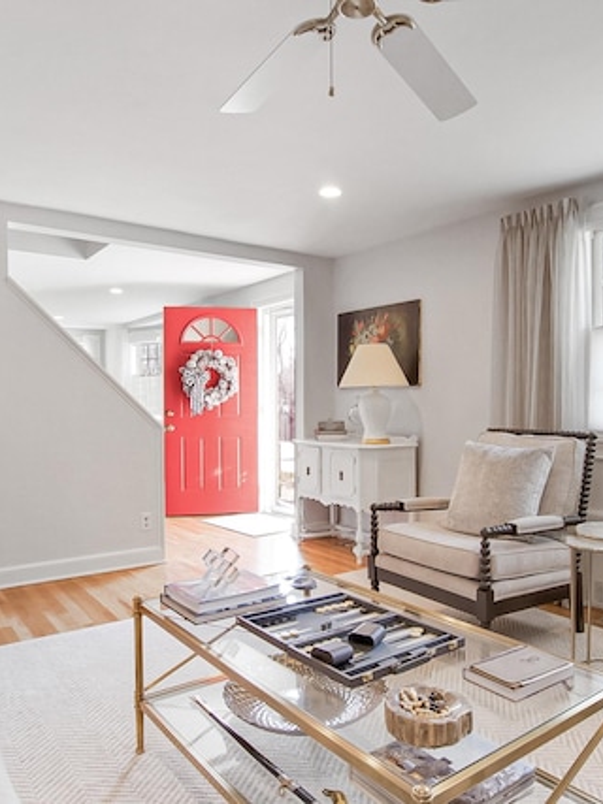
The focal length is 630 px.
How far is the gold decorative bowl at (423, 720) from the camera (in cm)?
128.2
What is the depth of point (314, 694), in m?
1.52
